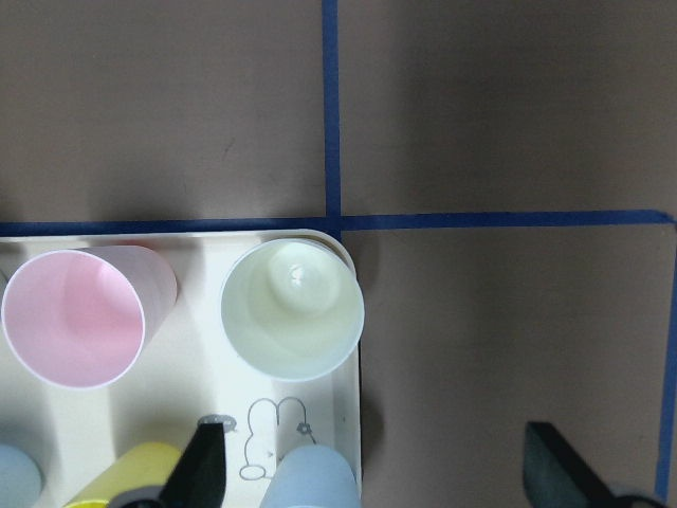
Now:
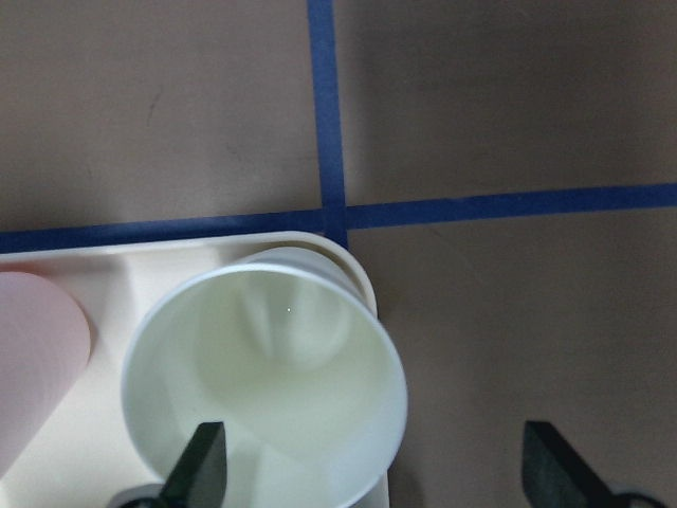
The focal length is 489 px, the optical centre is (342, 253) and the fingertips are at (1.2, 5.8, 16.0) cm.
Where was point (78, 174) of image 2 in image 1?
[178, 188]
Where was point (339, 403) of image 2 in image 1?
[330, 331]
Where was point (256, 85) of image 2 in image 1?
[290, 140]
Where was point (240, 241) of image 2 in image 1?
[275, 234]
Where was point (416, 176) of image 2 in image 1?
[385, 199]
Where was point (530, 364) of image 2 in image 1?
[455, 323]
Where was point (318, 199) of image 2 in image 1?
[324, 211]
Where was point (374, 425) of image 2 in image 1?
[345, 339]
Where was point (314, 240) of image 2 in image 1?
[321, 235]
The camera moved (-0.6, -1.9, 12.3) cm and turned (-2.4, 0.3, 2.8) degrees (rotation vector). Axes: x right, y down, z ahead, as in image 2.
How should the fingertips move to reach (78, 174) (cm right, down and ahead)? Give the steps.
Match in image 1: (178, 188)
Lens distortion: small
With the camera's turn undone = (178, 188) rotated by (2.4, -0.3, -2.8) degrees = (171, 175)
Disparity in x = 171 - 78 = 93 px
Pixels from centre = 171 - 342 = -171 px
Depth = (focal length * move right - pixels from centre * move ahead) / disparity = (489 * (-0.6) - (-171) * 12.3) / 93 = (-293.4 - (-2103.3)) / 93 = 1809.9 / 93 = 19.5 cm
Right of the camera = (x - centre x) * depth / focal length = (78 - 342) * 19.5 / 489 = -10.5 cm
Down from the camera = (y - centre y) * depth / focal length = (174 - 253) * 19.5 / 489 = -3.2 cm
Offset = (right, down, depth) - fingertips = (-10.5, -3.2, 19.5) - (1.2, 5.8, 16.0) = (-11.7, -9.0, 3.5) cm
Would the fingertips close on that exact spot? no
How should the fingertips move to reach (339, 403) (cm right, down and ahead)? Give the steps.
Match in image 1: (330, 331)
Lens distortion: small
With the camera's turn undone = (330, 331) rotated by (2.4, -0.3, -2.8) degrees = (331, 311)
Disparity in y = 311 - 403 = -92 px
Pixels from centre = 311 - 253 = 58 px
Depth = (focal length * move down - pixels from centre * move ahead) / disparity = (489 * (-1.9) - 58 * 12.3) / (-92) = (-929.1 - 713.4) / (-92) = -1642.5 / (-92) = 17.9 cm
Right of the camera = (x - centre x) * depth / focal length = (339 - 342) * 17.9 / 489 = -0.1 cm
Down from the camera = (y - centre y) * depth / focal length = (403 - 253) * 17.9 / 489 = 5.5 cm
Offset = (right, down, depth) - fingertips = (-0.1, 5.5, 17.9) - (1.2, 5.8, 16.0) = (-1.3, -0.3, 1.9) cm
Would the fingertips close on that exact spot? no
